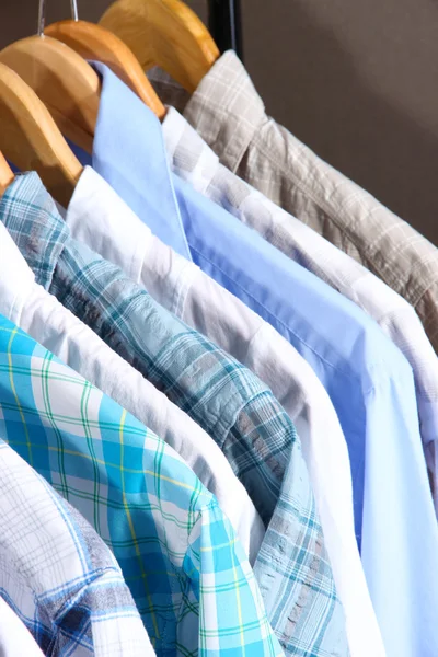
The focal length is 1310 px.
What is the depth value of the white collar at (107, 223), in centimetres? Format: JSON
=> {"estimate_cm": 93.2}
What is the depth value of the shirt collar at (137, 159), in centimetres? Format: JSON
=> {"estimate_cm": 100.4}
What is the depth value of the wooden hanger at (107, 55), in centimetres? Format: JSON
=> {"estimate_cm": 104.5}
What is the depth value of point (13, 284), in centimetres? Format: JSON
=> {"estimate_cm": 84.3}
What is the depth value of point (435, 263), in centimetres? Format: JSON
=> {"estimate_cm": 100.8}
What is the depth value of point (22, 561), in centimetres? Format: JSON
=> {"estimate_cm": 70.4}
